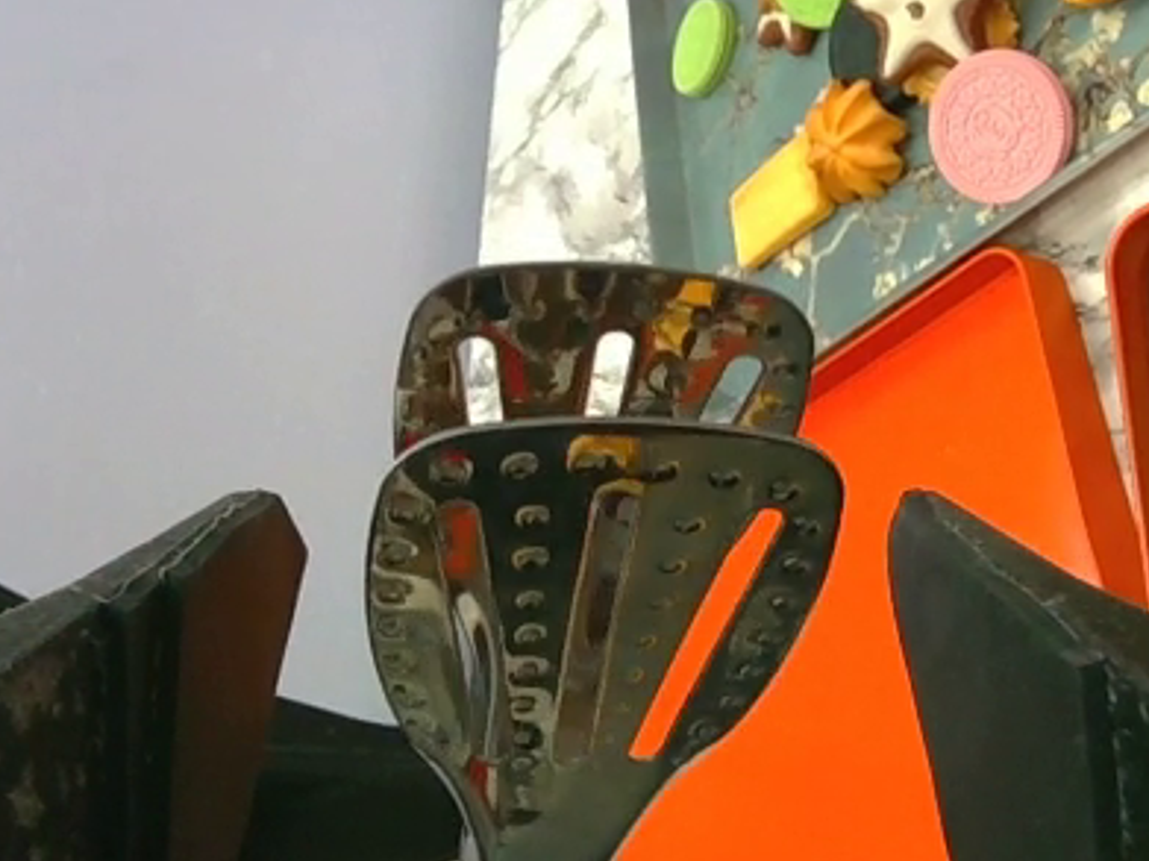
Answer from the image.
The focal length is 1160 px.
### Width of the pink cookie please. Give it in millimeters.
Roughly 41 millimeters.

